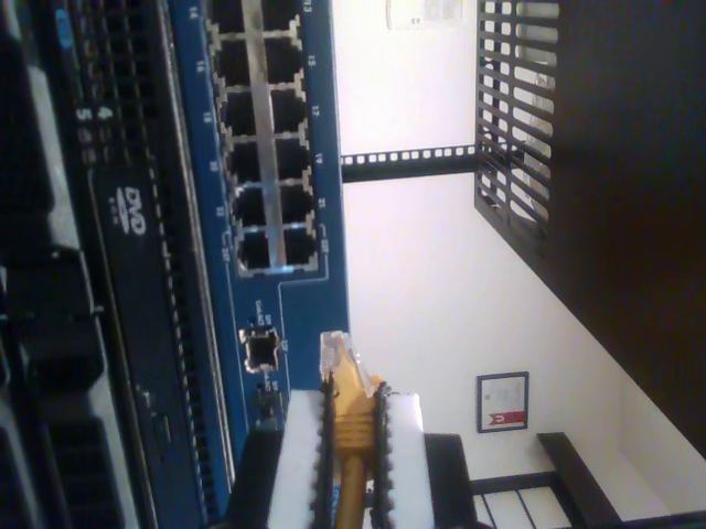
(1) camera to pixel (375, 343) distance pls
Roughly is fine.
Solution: ~304 centimeters
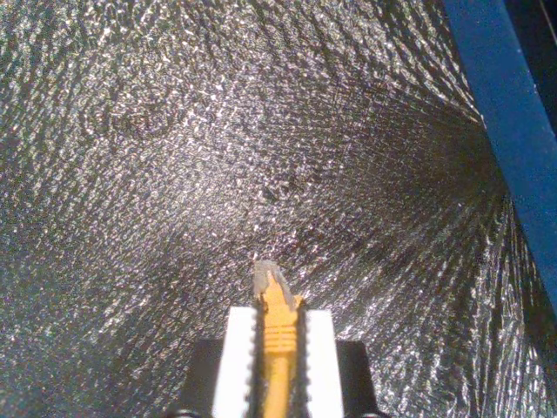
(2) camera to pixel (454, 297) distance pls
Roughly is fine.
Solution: ~38 centimeters
